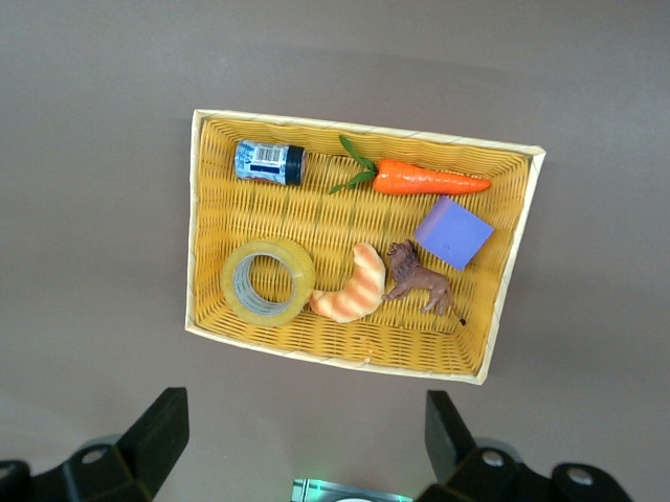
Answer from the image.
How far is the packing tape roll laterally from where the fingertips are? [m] Left by 0.101 metres.
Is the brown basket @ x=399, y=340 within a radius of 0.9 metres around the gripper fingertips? Yes.
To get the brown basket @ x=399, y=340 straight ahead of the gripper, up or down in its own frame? Down.
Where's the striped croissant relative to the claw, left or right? Right.
